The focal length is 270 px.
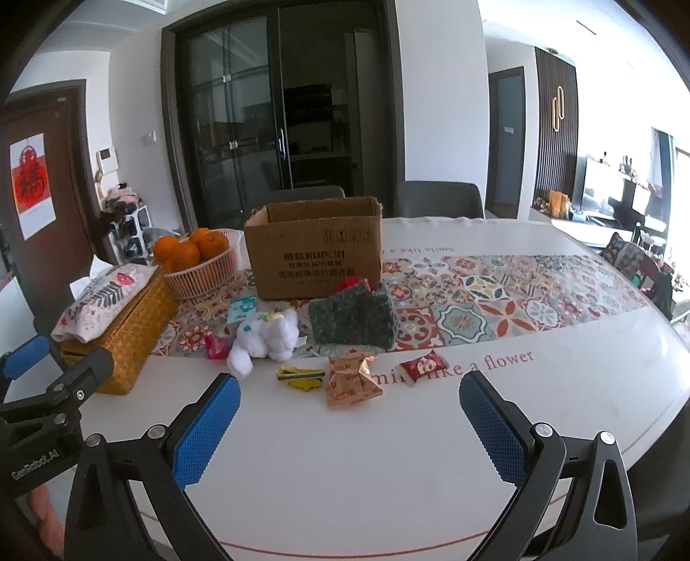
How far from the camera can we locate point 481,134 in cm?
134.4

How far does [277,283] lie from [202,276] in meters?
0.187

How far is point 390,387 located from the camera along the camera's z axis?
1.061 feet

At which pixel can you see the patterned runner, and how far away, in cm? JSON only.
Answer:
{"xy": [496, 311], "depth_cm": 42.8}

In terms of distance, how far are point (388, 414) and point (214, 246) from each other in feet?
1.537

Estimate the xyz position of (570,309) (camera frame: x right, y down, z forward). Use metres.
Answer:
(0.461, 0.025, 0.410)

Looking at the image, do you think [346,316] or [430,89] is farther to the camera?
[430,89]

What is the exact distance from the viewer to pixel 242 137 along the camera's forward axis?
142.4cm

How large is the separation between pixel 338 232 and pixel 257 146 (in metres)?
1.495

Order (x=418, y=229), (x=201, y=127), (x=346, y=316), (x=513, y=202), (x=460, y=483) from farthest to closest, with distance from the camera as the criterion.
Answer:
(x=513, y=202)
(x=201, y=127)
(x=418, y=229)
(x=346, y=316)
(x=460, y=483)

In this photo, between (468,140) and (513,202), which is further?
(513,202)

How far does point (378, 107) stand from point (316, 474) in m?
1.917

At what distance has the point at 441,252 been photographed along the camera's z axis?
0.630 metres

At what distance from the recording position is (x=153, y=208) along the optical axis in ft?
4.963

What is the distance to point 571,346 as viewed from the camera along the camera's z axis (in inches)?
13.15

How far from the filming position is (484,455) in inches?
9.01

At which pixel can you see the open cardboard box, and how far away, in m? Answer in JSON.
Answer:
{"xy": [315, 255], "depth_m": 0.438}

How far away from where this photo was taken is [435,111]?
50.28 inches

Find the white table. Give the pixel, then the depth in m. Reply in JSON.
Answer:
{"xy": [345, 466], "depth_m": 0.240}

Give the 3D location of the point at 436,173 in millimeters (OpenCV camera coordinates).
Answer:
(563, -793, 1515)
